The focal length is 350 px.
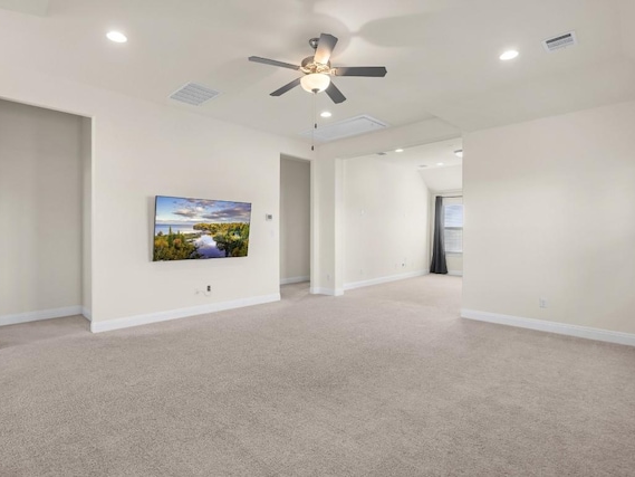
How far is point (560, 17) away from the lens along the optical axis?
9.39ft

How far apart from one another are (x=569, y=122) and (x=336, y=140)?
379 cm

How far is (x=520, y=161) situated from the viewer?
5059 mm

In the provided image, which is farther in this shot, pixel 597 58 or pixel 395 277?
pixel 395 277

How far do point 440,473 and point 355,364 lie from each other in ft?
5.24

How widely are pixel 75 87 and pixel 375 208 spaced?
21.7 ft

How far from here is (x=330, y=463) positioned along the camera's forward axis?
80.9 inches

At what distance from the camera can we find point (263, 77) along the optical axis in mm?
4073

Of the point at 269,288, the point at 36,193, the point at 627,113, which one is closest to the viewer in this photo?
the point at 627,113

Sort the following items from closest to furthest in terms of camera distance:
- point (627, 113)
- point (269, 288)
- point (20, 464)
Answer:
1. point (20, 464)
2. point (627, 113)
3. point (269, 288)

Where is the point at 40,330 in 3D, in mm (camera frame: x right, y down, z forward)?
(-3714, 1227, 4622)

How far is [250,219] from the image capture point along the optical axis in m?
6.17

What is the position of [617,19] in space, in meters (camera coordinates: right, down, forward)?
(2.39, -1.74, 2.89)

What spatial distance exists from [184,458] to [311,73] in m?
3.15

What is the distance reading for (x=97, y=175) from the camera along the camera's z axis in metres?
4.53

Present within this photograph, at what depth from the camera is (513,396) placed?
2.92 m

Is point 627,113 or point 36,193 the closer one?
point 627,113

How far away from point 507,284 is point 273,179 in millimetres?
4243

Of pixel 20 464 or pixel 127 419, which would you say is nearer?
pixel 20 464

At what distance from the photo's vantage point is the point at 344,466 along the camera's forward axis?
2025 mm

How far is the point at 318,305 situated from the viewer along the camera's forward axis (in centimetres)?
634

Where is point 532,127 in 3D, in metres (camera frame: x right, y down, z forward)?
(2.95, -1.51, 4.93)

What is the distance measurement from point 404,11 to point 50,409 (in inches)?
160
